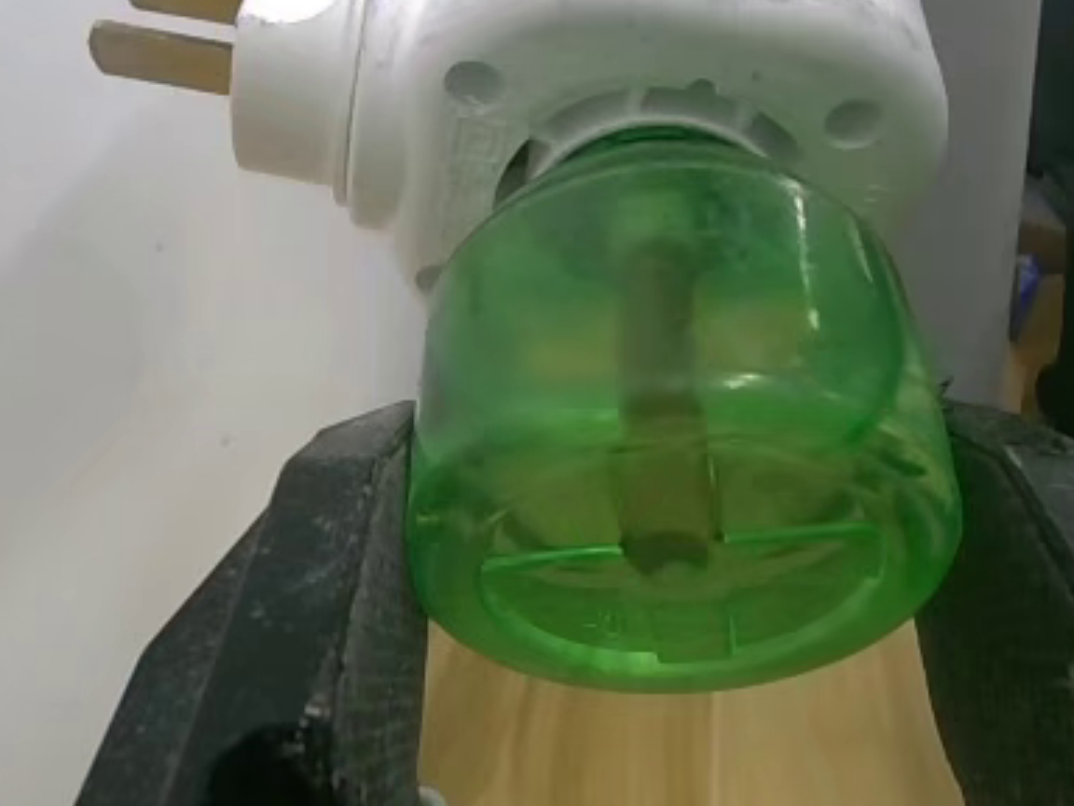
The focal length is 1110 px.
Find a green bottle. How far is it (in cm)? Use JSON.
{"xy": [681, 468], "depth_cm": 7.6}
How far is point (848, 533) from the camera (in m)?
0.079
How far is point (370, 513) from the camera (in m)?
0.076
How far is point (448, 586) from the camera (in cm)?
8.2
